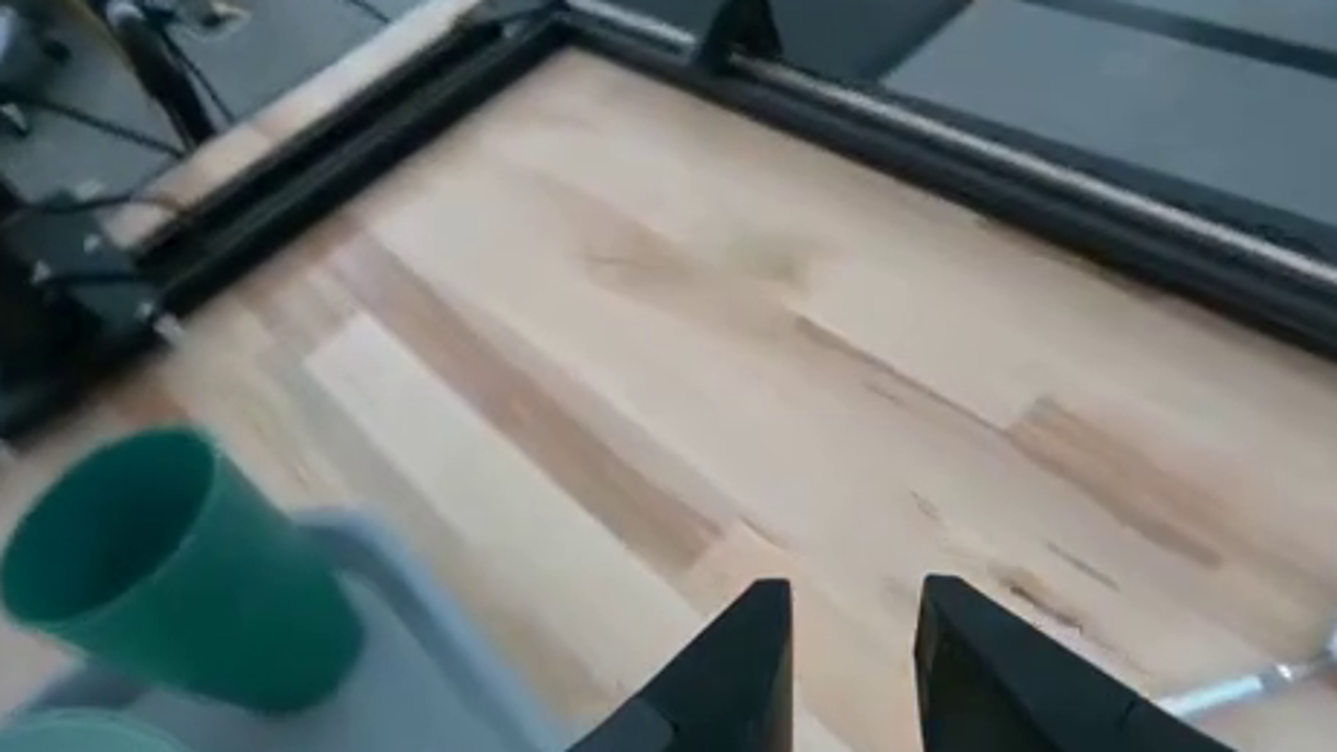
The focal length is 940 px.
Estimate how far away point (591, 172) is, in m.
0.565
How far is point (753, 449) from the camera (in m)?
0.400
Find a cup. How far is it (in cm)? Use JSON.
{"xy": [180, 579], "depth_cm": 29.7}
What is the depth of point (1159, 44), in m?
2.034
